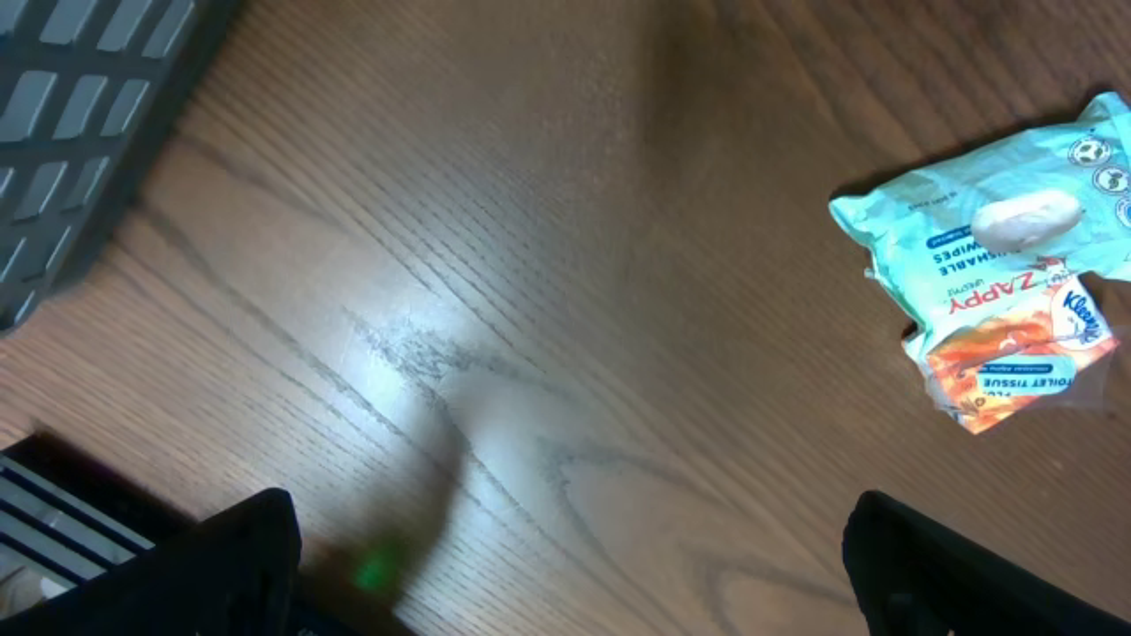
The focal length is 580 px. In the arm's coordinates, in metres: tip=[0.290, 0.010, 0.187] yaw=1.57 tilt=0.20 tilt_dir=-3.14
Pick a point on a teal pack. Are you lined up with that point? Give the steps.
Teal pack: pixel (990, 223)
Spot straight below the gripper: (570, 286)
Gap right in the image ≈ 0.179 m
Gap up in the image ≈ 0.037 m
Image right, in the arm's axes = (cos(yaw), sin(yaw)) = (cos(1.57), sin(1.57)) = (0.001, 1.000)
Image up, in the arm's axes = (-sin(yaw), cos(yaw)) = (-1.000, 0.001)
Move = gap right × image right + gap up × image up = 0.179 × (0.001, 1.000) + 0.037 × (-1.000, 0.001) = (-0.037, 0.179) m
Target = tip + move = (0.290, 0.010) + (-0.037, 0.179) = (0.253, 0.189) m
Distance to move = √((-0.037)² + 0.179²) = 0.183 m
Lined up (within 0.02 m)? 0.183 ≥ 0.02, so no
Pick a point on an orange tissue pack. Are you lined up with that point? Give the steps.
Orange tissue pack: pixel (1015, 354)
Spot straight below the gripper: (570, 286)
Gap right in the image ≈ 0.203 m
Gap up in the image ≈ -0.022 m
Image right, in the arm's axes = (cos(yaw), sin(yaw)) = (cos(1.57), sin(1.57)) = (0.001, 1.000)
Image up, in the arm's axes = (-sin(yaw), cos(yaw)) = (-1.000, 0.001)
Move = gap right × image right + gap up × image up = 0.203 × (0.001, 1.000) + (-0.022) × (-1.000, 0.001) = (0.022, 0.203) m
Target = tip + move = (0.290, 0.010) + (0.022, 0.203) = (0.312, 0.213) m
Distance to move = √(0.022² + 0.203²) = 0.204 m
Lined up (within 0.02 m)? 0.204 ≥ 0.02, so no
